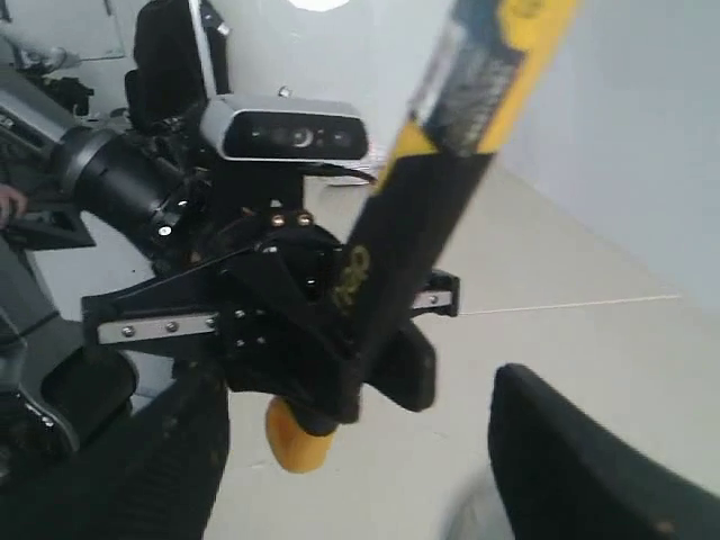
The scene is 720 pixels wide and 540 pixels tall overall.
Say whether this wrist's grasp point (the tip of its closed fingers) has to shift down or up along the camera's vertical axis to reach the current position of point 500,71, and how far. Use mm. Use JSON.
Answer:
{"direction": "up", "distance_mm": 78}

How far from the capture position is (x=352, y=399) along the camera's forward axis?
0.648ft

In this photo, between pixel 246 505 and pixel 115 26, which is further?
pixel 115 26

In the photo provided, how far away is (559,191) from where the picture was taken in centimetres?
119.8

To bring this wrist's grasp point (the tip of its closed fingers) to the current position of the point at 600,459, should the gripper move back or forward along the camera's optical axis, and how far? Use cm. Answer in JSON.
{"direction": "back", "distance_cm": 4.0}

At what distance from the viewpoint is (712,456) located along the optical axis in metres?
0.547

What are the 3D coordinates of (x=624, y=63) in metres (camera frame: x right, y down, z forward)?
(0.415, -0.287, 0.872)

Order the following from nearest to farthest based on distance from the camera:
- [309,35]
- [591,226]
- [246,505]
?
[246,505]
[591,226]
[309,35]

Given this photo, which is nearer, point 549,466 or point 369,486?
point 549,466

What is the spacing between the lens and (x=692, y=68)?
2.353ft

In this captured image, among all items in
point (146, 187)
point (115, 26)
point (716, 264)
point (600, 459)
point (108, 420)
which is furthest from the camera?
point (115, 26)

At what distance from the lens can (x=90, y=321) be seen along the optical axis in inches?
8.60

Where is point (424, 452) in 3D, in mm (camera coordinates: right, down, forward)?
(70, 214, 582)

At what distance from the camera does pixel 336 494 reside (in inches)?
21.14

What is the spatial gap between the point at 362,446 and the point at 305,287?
401mm

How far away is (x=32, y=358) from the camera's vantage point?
1.351 ft

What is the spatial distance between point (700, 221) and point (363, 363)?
728mm

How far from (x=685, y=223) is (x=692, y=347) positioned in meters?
0.178

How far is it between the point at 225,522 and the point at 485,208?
927 millimetres

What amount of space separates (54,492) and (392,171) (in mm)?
119

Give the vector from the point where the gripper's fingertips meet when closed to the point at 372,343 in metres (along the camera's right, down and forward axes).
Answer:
(0.003, -0.001, 0.066)

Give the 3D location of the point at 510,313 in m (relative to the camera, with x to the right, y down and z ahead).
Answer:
(0.228, 0.098, 0.833)

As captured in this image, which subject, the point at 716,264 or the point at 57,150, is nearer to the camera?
the point at 57,150

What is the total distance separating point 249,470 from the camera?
1.885ft

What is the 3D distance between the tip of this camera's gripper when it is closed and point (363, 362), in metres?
0.071

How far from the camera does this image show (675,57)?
747 mm

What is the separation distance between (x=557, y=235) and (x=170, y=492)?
108.7 centimetres
